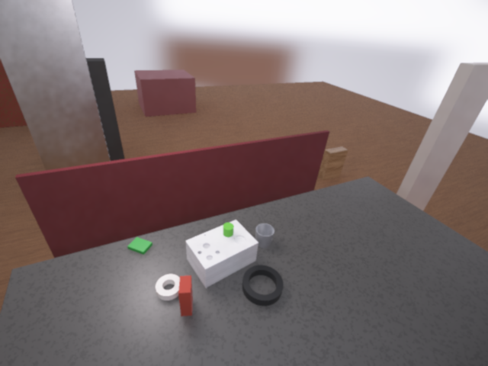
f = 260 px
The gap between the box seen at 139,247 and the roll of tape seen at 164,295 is 11 centimetres.
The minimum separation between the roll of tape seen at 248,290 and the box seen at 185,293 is 13 centimetres.
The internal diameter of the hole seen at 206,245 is 2 centimetres.
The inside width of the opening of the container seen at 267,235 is 5 centimetres.
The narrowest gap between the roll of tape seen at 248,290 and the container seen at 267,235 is 8 centimetres.
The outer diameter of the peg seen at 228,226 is 3 centimetres.
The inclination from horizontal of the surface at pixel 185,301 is 90 deg.
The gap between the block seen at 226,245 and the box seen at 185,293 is 4 centimetres.
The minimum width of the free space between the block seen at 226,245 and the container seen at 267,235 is 4 centimetres.
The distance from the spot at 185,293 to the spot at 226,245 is 18 centimetres.
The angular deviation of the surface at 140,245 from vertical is 90 deg.
